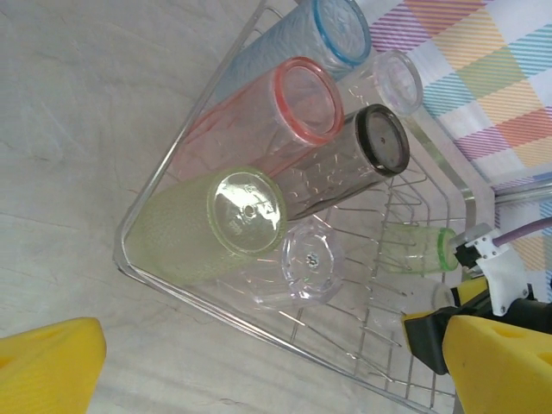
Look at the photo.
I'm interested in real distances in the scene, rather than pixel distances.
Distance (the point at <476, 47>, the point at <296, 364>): 60.4 centimetres
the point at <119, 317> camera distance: 27.5 centimetres
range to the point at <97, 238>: 27.7 centimetres
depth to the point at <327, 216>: 45.3 centimetres
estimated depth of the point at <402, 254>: 47.4 centimetres
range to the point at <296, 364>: 37.5 centimetres
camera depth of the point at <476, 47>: 58.8 centimetres
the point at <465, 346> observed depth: 8.4 centimetres
